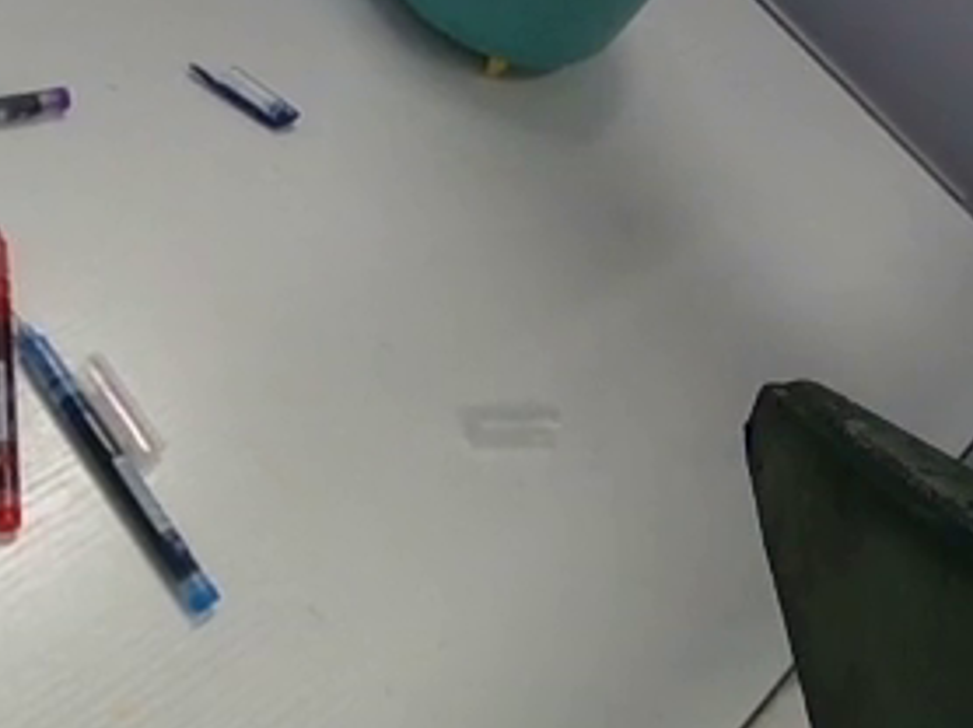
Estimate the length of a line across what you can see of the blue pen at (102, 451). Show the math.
Real size: about 11.8 cm
Endpoints: (19, 326), (210, 611)
Apparent size = sqrt((210 - 19)^2 + (611 - 326)^2) = 343 px
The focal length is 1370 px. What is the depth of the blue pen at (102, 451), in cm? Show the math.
Distance from the camera = focal length * real size / apparent size = 1370 * 11.8 / 343 = 47.1 cm
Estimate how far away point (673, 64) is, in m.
0.751
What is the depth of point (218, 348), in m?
0.506
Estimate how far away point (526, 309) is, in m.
0.589
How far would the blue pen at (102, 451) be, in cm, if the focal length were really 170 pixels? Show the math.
Distance from the camera = focal length * real size / apparent size = 170 * 11.8 / 343 = 5.8 cm
